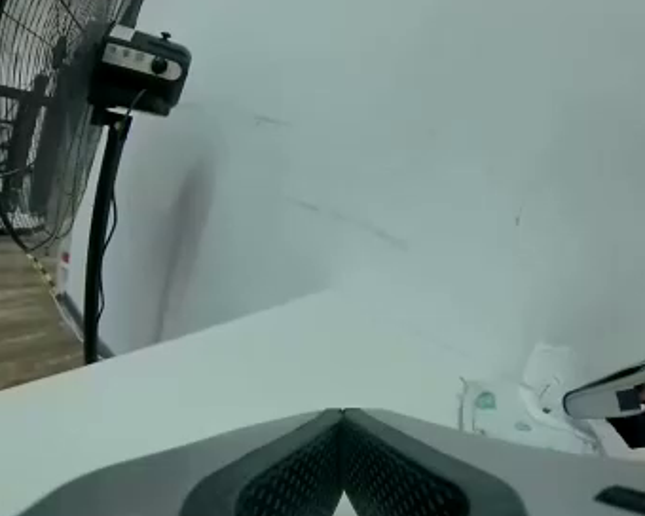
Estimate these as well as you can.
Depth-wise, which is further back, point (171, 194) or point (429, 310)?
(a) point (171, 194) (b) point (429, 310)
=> a
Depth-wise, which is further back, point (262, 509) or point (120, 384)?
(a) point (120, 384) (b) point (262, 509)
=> a
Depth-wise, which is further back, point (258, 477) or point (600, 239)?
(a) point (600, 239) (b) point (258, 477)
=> a
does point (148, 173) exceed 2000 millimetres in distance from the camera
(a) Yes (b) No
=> b
